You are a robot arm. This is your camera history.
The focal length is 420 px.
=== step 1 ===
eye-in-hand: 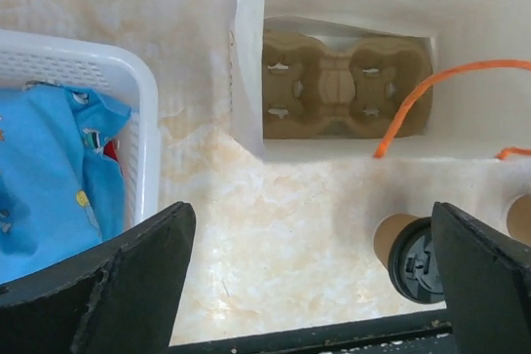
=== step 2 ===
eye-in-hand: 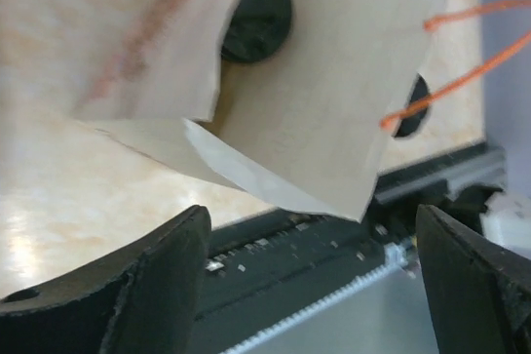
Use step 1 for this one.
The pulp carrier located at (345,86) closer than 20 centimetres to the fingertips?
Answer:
No
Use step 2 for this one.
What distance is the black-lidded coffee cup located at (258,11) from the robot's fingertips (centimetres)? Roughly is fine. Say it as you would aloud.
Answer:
Twenty-six centimetres
